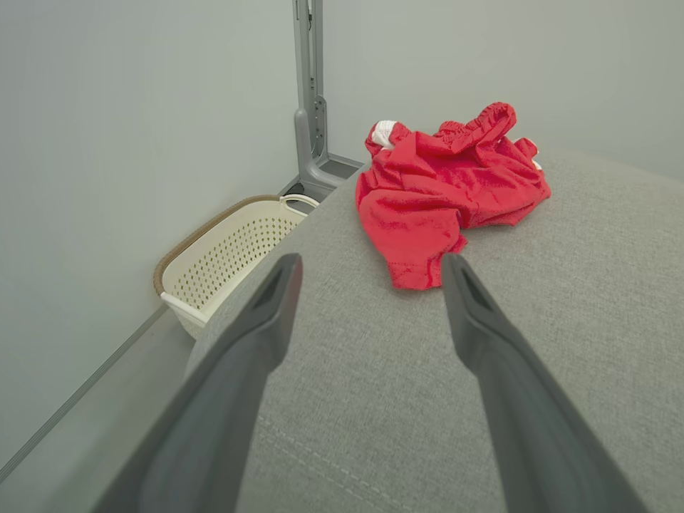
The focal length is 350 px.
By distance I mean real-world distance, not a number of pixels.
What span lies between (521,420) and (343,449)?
173 mm

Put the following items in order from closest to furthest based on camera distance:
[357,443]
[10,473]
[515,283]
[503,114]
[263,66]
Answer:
[357,443] < [515,283] < [503,114] < [10,473] < [263,66]

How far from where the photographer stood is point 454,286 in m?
0.091

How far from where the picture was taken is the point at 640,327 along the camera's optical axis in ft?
0.774

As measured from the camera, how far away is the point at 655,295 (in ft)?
0.834

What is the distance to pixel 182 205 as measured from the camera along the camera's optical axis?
580 millimetres

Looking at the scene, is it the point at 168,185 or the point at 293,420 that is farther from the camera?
the point at 168,185

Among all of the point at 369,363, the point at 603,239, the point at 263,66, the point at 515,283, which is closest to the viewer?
the point at 369,363

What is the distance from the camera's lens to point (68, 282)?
17.52 inches

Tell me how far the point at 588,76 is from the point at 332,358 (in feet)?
2.402

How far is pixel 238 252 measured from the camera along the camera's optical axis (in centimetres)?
70.4

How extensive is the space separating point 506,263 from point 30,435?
611mm

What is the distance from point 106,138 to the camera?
0.432 metres

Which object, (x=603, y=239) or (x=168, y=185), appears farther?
(x=168, y=185)

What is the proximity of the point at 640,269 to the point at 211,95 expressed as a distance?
61.1cm

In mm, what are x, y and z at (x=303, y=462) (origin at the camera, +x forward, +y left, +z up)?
(206, 22, -121)

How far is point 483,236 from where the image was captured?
0.308 meters

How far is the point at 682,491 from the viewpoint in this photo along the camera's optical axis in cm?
17.3

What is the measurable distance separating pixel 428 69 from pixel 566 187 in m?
0.514

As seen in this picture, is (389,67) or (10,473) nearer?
(10,473)

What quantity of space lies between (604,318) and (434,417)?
15.0 cm

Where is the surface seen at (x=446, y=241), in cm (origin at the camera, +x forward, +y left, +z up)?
(27.0, -8.2, 1.2)

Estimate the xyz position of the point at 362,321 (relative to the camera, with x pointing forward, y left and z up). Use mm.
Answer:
(254, -15, -47)
